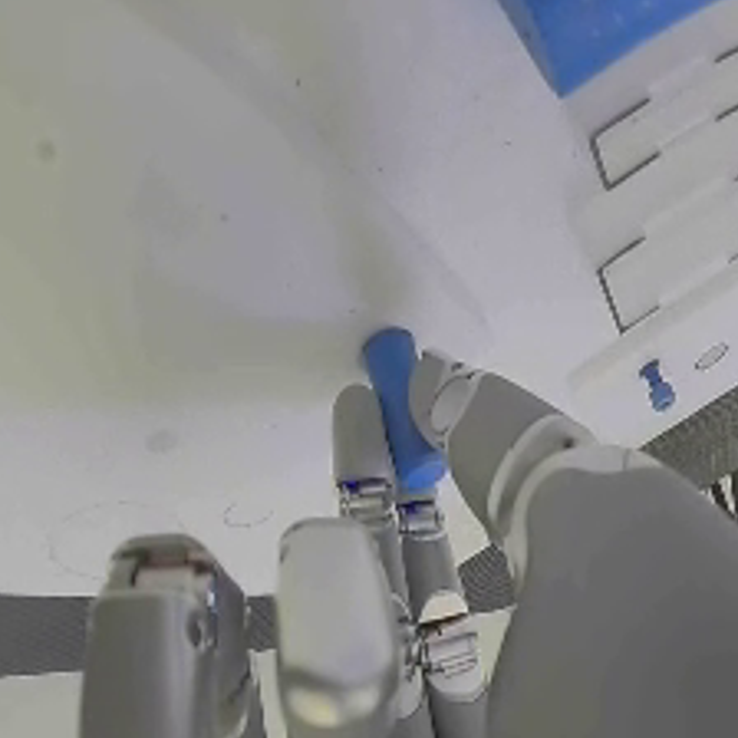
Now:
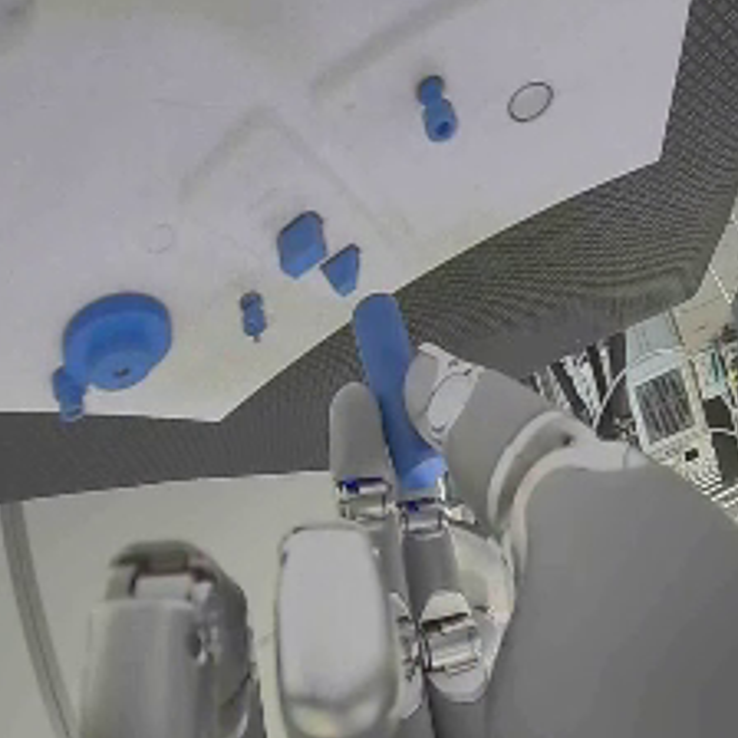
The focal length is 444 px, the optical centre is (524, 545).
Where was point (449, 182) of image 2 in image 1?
[637, 397]
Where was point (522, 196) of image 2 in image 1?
[688, 392]
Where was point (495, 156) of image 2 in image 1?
[675, 372]
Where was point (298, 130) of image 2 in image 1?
[532, 382]
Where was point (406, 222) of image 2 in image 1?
[597, 431]
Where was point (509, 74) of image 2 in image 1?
[697, 315]
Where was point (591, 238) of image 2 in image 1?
[733, 403]
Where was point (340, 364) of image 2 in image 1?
hidden
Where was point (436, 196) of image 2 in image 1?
[624, 408]
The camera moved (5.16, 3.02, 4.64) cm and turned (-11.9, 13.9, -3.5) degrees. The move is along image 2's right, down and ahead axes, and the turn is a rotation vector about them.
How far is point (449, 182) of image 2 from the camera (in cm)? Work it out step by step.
Same point in image 1: (637, 397)
Lens distortion: too large to triangulate
Depth by eye ~ 20.2 cm
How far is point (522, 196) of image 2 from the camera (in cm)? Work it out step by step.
Same point in image 1: (688, 392)
Lens distortion: too large to triangulate
Depth by eye ~ 23.7 cm
